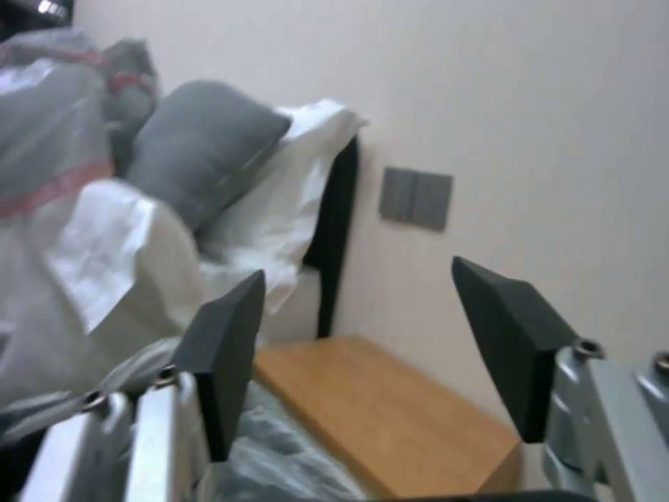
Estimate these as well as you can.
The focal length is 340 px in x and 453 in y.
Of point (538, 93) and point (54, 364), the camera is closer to point (54, 364).
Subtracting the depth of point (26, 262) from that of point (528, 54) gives 7.6 inches.
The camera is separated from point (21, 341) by 15.9 inches.
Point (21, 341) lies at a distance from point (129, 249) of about 6.0 inches.
